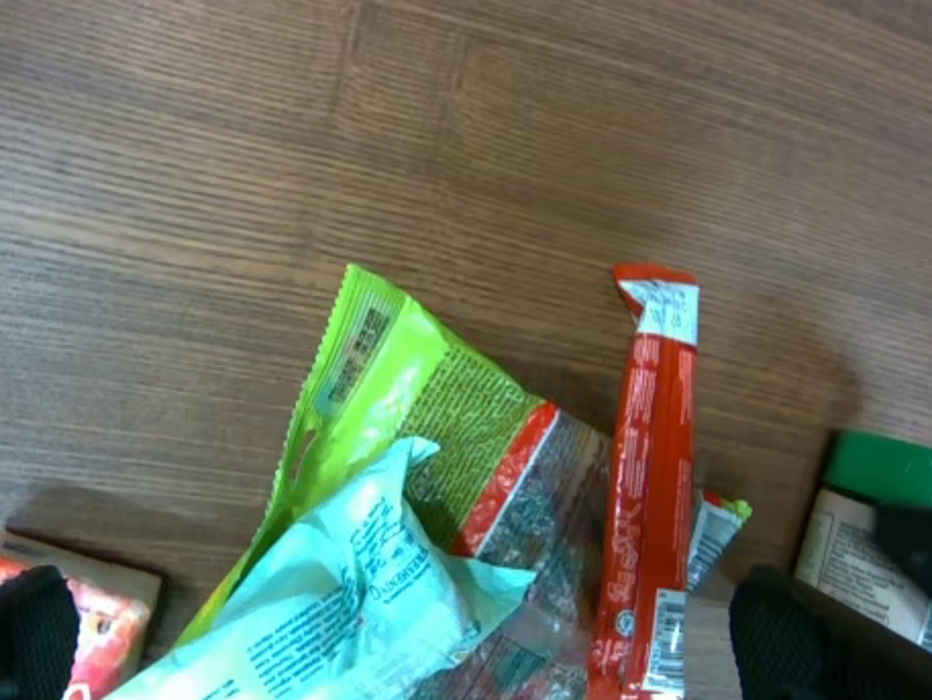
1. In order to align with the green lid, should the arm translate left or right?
right
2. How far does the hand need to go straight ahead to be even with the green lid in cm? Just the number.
11.5
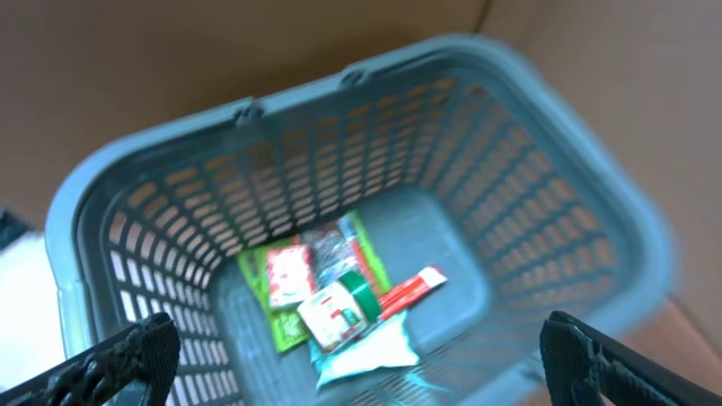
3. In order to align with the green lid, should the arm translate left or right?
left
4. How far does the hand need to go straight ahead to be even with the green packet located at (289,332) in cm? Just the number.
26.9
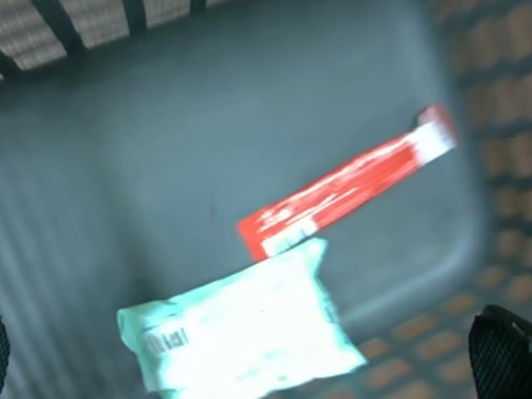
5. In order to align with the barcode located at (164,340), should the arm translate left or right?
left
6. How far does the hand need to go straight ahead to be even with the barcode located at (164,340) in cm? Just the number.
14.3
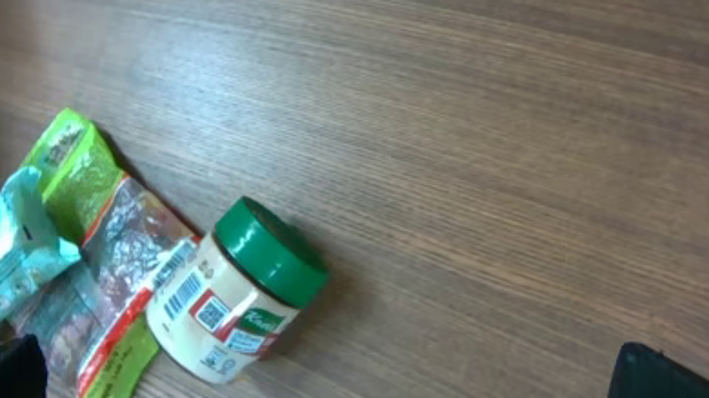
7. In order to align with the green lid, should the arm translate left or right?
left
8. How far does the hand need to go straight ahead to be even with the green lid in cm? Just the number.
17.7
